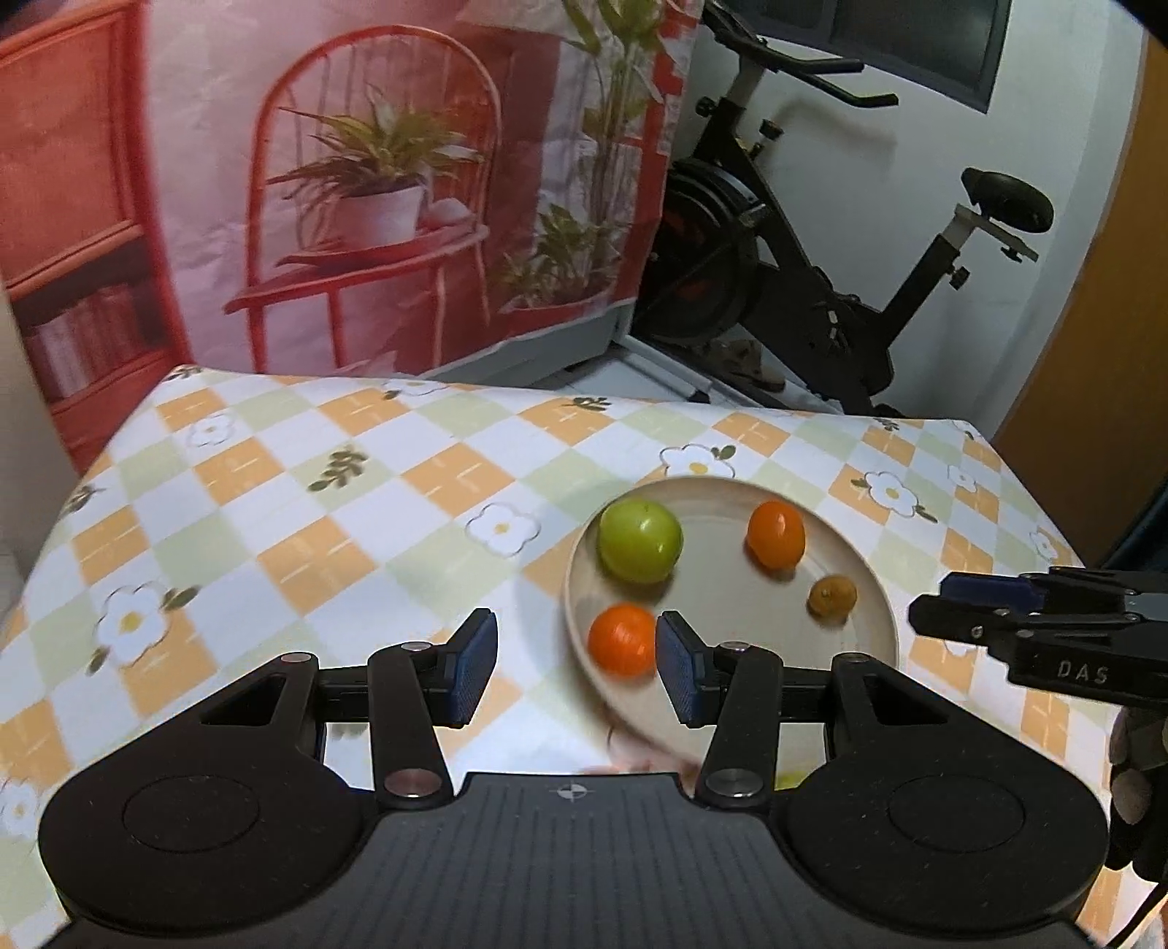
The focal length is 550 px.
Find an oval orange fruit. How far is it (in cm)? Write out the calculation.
Location: (775, 534)
Edges: (768, 574), (784, 501)
Apparent size = √((784 - 768)² + (574 - 501)²) = 75 px
True size ≈ 4.6 cm
Distance = focal length × true size / apparent size = 550 × 4.6 / 75 = 33.7 cm
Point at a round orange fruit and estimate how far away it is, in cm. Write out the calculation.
Location: (621, 639)
Edges: (620, 603), (621, 679)
Apparent size = √((621 - 620)² + (679 - 603)²) = 76 px
True size ≈ 3.7 cm
Distance = focal length × true size / apparent size = 550 × 3.7 / 76 = 26.8 cm
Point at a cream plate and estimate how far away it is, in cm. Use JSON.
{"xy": [868, 592], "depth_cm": 30.0}
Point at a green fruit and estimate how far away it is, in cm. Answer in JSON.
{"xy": [641, 540], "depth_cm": 28.4}
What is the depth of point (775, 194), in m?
1.278
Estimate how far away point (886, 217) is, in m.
1.101
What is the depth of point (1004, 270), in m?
0.961
